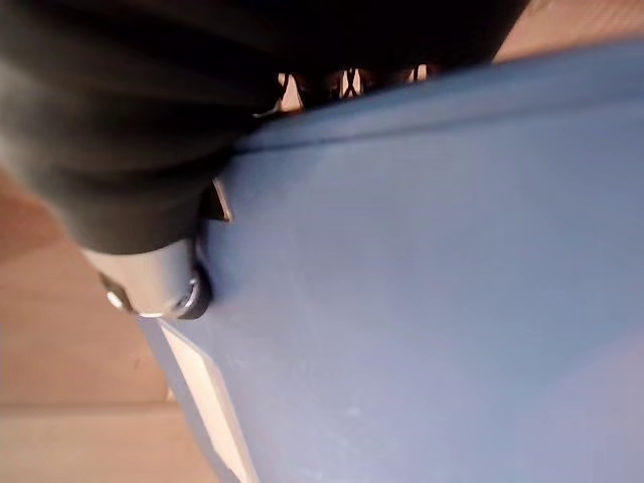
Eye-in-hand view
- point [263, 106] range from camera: 6.7 cm
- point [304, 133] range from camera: 6.1 cm
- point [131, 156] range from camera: 6.0 cm
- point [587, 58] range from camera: 3.5 cm
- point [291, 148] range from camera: 6.5 cm
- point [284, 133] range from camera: 6.4 cm
